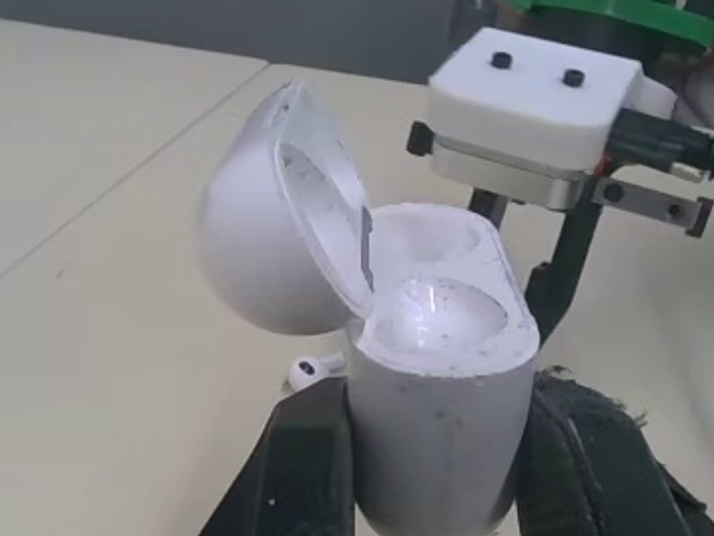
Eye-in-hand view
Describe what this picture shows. A gripper's dark fingers hold an open white earbud case above a pale surface where a white earbud lies, with a white and metal device on a dark stand behind it.
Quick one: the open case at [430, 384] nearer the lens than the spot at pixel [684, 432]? yes
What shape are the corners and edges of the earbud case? Smooth and rounded.
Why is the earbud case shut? It isn't shut; its lid is open.
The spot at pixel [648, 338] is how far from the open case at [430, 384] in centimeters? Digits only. 30.5
